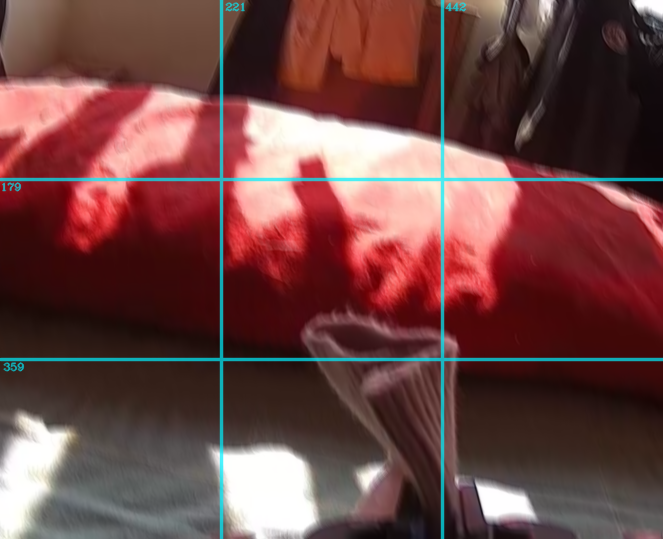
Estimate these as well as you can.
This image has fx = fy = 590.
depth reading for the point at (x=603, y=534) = 16.3 inches
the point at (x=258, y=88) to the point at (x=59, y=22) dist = 45.6 inches
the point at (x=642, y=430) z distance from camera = 21.9 inches
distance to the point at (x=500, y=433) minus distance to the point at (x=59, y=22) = -62.0 inches
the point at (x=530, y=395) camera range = 22.8 inches
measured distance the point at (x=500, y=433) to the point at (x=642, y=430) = 7.1 inches
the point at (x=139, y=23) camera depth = 85.3 inches
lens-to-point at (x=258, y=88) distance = 64.2 inches
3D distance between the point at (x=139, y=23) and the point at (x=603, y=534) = 93.2 inches
